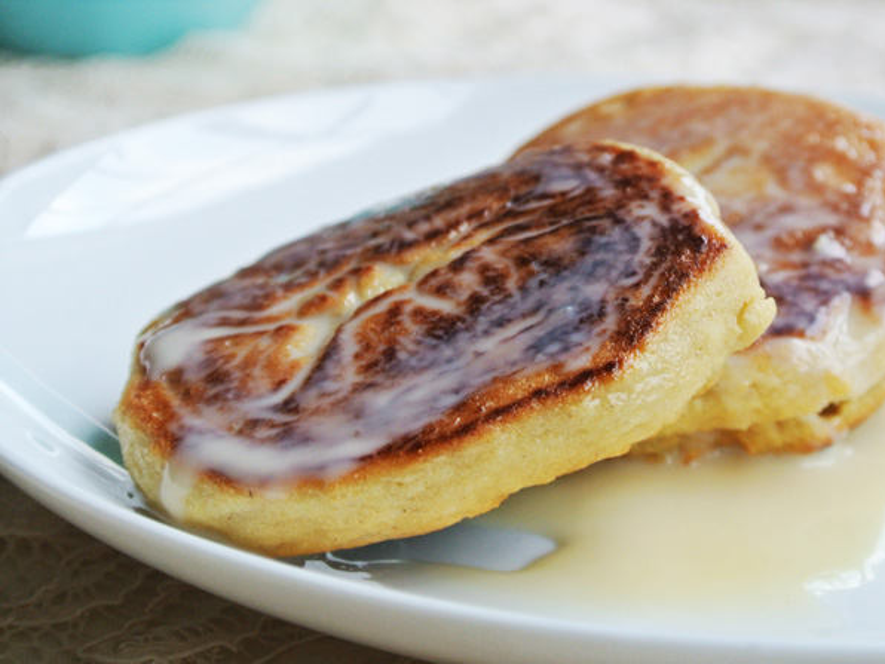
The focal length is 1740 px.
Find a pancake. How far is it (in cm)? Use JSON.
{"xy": [437, 352], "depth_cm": 22.0}
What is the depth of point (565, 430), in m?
0.213
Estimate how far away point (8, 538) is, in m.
0.232
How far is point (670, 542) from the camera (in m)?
0.230
